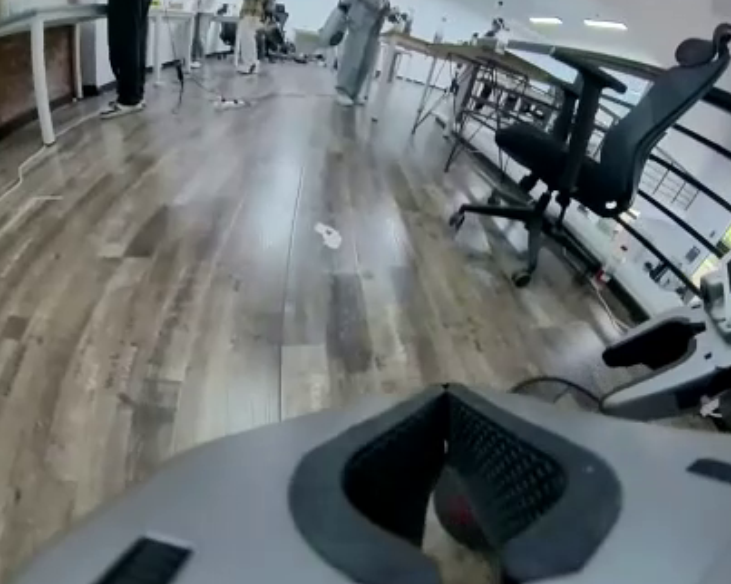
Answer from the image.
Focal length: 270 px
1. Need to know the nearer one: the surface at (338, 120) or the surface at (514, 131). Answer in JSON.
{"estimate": "surface at (514, 131)"}
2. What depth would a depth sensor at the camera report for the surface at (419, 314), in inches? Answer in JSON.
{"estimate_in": 28.4}
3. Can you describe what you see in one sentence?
I see an indoor workspace with a plank-patterned floor, a black office chair by a railing on the right, tables along the sides, people standing further back, and a grey surface with a dark-rimmed opening close to me.
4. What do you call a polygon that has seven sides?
A heptagon
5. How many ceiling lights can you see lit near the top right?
Two lights
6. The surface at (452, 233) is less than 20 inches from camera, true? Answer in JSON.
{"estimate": false}
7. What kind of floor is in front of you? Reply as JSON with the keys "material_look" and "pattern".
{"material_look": "wood", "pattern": "planks"}
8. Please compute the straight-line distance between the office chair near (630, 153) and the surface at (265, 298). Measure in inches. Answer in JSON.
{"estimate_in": 45.1}
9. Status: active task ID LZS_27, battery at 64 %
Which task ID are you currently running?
LZS_27
